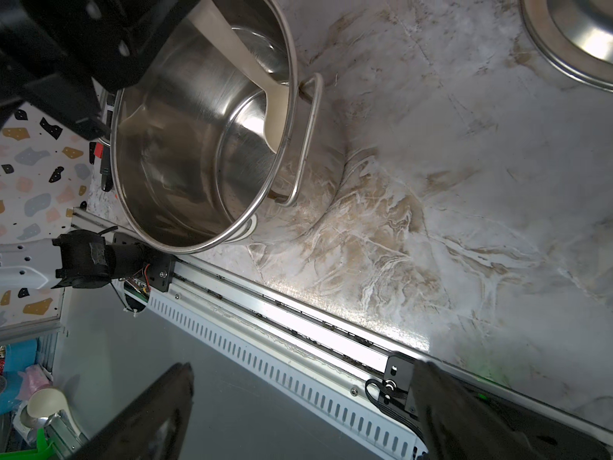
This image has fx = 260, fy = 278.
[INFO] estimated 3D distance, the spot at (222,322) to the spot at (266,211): 28.3 cm
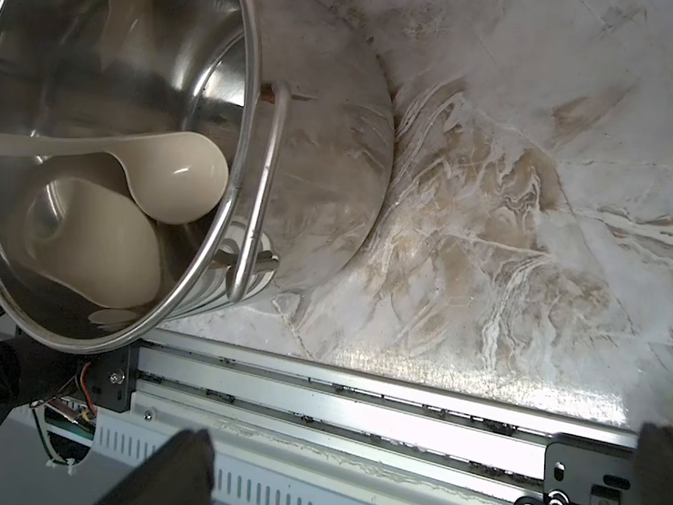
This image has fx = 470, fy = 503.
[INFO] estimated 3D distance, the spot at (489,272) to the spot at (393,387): 11.8 cm
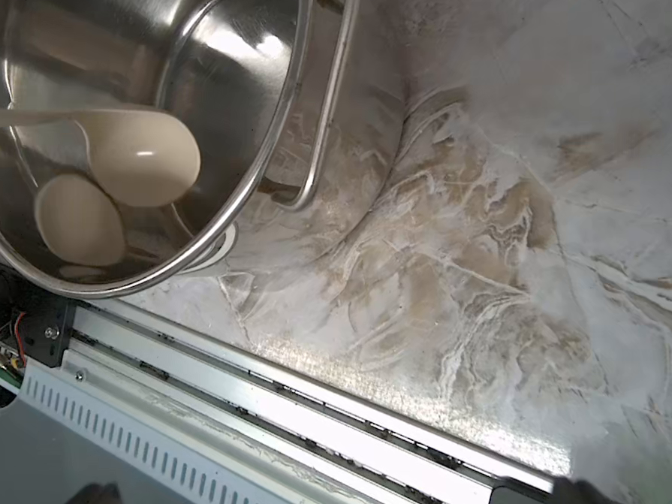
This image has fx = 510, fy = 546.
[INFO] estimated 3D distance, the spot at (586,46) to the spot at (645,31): 3.3 cm
